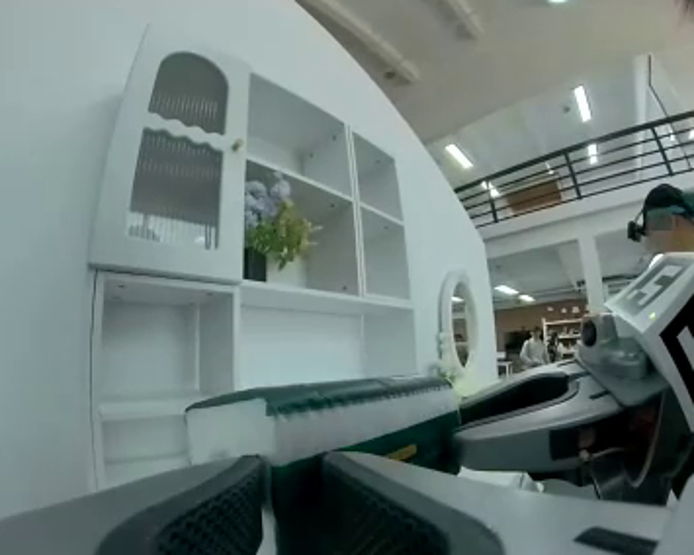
Out of the surface at x=133, y=444 and the surface at x=233, y=83, closest to the camera is the surface at x=133, y=444.
Out of the surface at x=333, y=231 and the surface at x=460, y=165, closest to the camera is the surface at x=333, y=231.
Out of the surface at x=538, y=192 and the surface at x=401, y=274, closest to the camera is the surface at x=401, y=274.
